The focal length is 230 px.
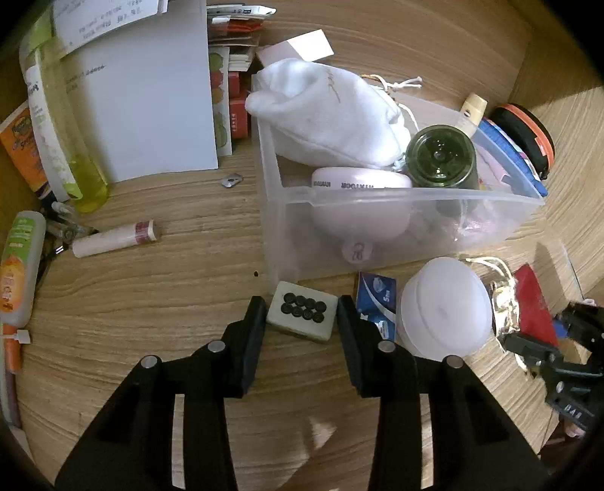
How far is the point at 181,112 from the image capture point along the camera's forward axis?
0.144 meters

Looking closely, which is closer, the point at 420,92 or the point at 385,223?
the point at 385,223

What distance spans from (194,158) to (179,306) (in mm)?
131

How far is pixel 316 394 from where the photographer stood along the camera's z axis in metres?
0.103

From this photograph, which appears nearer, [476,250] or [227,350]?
[227,350]

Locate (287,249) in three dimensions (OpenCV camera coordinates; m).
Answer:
(-0.006, 0.002, 0.098)

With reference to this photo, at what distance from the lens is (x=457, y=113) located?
0.207 m

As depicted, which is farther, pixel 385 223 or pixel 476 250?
pixel 476 250

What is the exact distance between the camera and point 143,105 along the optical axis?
12.7 cm

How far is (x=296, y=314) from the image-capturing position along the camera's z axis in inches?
4.43

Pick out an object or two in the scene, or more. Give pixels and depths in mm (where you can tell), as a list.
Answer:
- clear plastic bin (287, 241)
- blue packet (377, 298): 132 mm
- green jar (439, 156): 100 mm
- white round container (445, 311): 106 mm
- white cloth bag (325, 110): 95 mm

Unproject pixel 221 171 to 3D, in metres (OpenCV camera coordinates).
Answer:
(-0.073, -0.066, 0.193)

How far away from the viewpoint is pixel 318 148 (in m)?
0.109

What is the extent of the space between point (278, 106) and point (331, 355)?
12.8cm

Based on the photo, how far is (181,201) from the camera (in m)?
0.168

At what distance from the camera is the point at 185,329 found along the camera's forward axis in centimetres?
11.4

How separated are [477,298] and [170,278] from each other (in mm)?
194

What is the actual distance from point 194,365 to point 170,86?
18.0 centimetres
